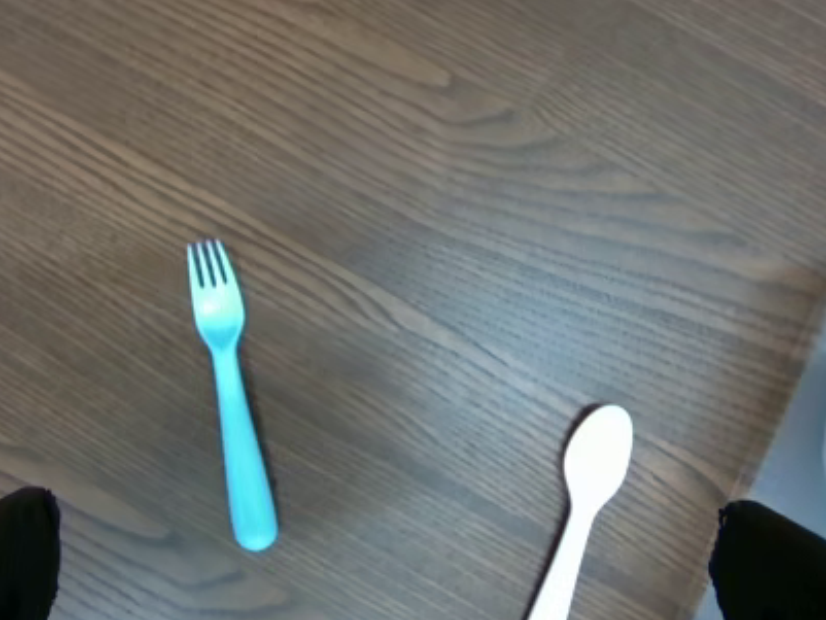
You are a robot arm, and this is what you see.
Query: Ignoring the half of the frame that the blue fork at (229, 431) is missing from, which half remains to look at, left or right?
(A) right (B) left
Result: (B)
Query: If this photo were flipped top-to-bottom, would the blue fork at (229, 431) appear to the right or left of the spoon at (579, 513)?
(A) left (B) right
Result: (A)
